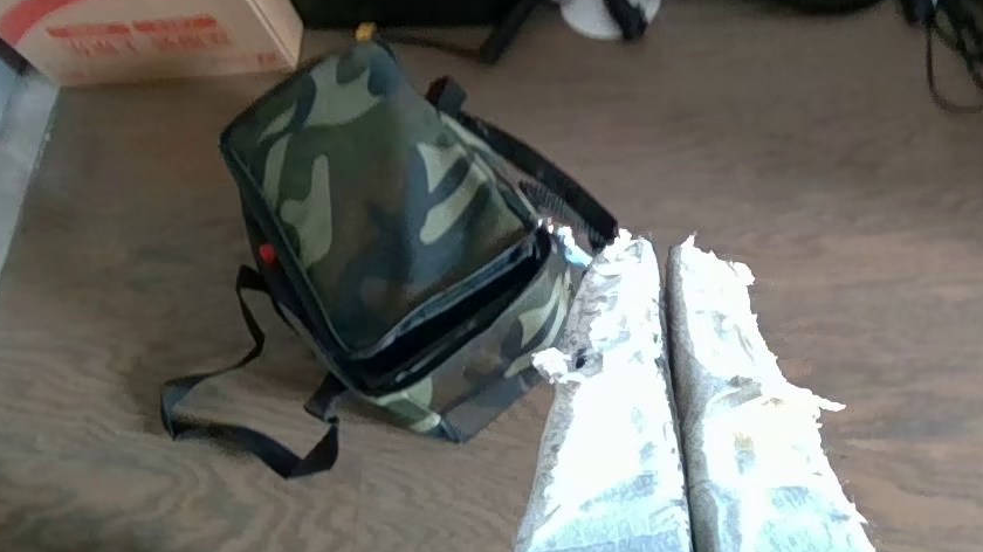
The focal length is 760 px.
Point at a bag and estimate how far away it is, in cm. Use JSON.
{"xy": [428, 235], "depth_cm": 59.4}
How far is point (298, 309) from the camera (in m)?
0.609
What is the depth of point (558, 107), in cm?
82.7
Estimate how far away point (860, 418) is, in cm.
67.3
